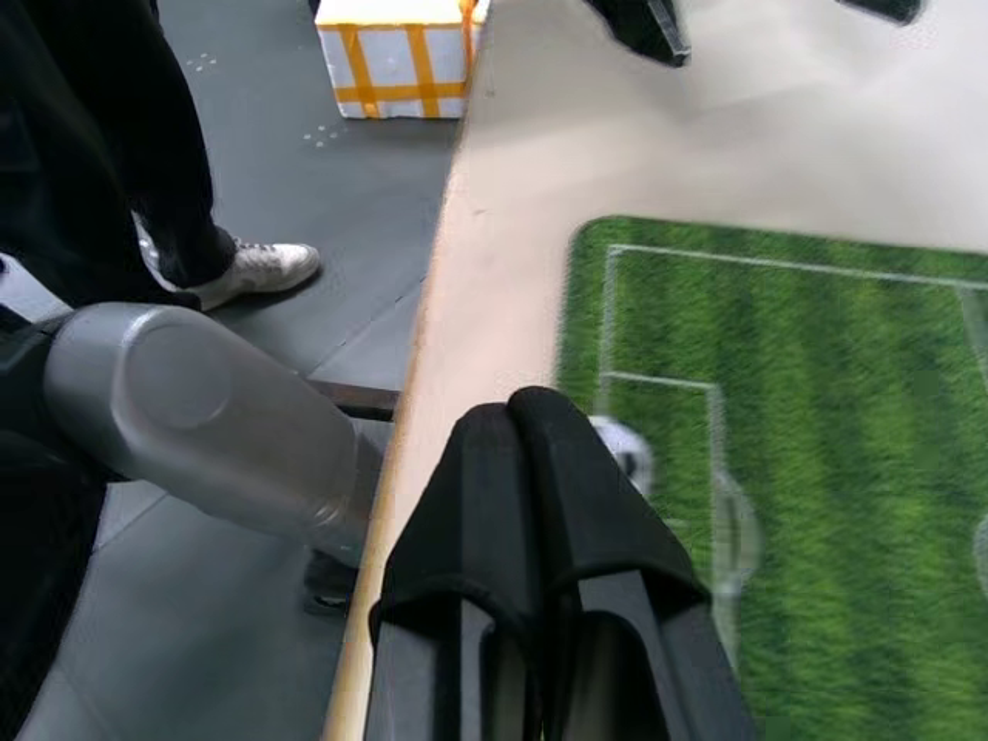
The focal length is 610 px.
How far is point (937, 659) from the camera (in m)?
0.123
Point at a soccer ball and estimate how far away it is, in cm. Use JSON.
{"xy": [629, 448], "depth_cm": 15.1}
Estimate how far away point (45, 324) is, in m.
0.308
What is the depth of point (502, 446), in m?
0.078
